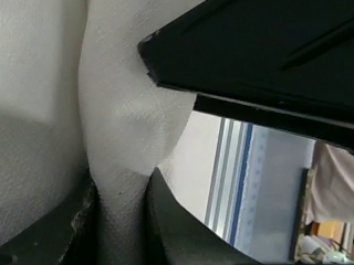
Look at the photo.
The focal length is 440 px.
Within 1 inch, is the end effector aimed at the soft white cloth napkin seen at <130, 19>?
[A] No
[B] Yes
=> A
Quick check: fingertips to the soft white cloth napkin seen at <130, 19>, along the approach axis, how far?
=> 0.8 inches
